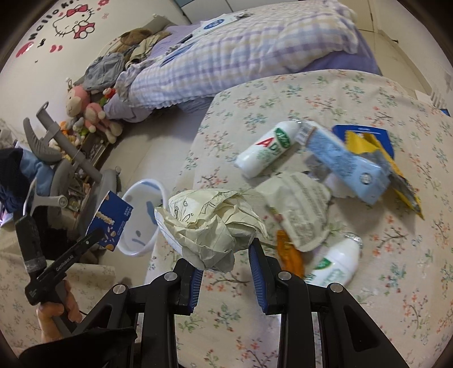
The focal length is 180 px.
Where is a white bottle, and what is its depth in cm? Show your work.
Position in the image: (258, 156)
Edge pixels: (261, 136), (278, 156)
Size in the image = √((278 - 261)² + (156 - 136)²) = 26 px
Real size ≈ 3.5 cm
Depth = focal length × real size / size in the image = 180 × 3.5 / 26 = 24.2 cm
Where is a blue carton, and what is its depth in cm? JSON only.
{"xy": [112, 215], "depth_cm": 24.8}
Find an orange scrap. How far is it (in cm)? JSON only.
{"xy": [291, 258], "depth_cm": 17.2}
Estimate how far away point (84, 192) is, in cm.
126.1
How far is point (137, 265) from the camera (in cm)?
69.9
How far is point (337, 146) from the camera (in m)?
0.142
